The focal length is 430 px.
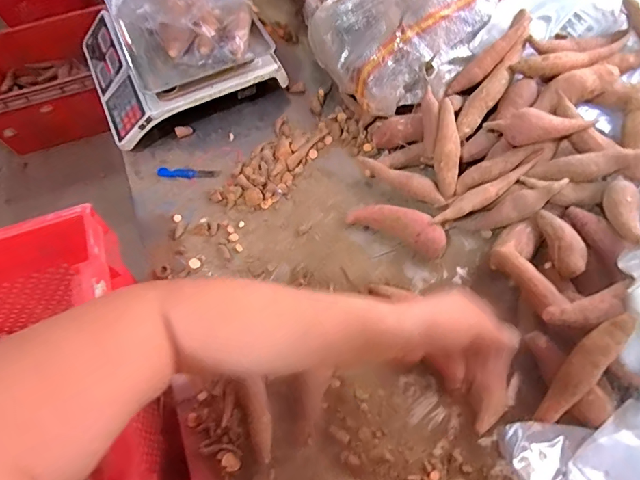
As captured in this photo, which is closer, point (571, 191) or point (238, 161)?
point (571, 191)

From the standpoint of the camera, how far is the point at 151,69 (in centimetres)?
71.2

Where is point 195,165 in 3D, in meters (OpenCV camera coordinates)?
(-0.224, -0.134, 0.760)

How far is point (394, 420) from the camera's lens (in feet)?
1.797

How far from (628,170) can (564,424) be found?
0.347 metres

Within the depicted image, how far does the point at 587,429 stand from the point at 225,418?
430mm

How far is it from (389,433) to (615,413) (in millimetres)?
258

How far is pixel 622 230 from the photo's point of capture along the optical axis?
0.543 m

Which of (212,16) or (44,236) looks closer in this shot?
(44,236)

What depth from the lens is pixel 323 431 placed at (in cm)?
53.5

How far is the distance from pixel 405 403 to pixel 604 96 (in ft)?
1.802

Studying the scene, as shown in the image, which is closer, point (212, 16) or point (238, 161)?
point (212, 16)

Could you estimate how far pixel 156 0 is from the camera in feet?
2.035

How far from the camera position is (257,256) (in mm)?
670

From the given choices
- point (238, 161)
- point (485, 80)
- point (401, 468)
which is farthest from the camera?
point (238, 161)

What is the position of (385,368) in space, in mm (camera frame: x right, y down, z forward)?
(87, 170, 573)

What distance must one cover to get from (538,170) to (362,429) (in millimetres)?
438

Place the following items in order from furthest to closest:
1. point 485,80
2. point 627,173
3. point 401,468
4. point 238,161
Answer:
point 238,161 > point 485,80 > point 627,173 > point 401,468

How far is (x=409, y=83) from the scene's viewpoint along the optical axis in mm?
695

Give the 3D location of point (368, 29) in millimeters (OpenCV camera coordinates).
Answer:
(79, -343, 702)

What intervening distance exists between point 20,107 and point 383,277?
5.625 ft

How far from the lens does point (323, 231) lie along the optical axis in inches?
26.74

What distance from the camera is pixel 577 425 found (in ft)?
1.667
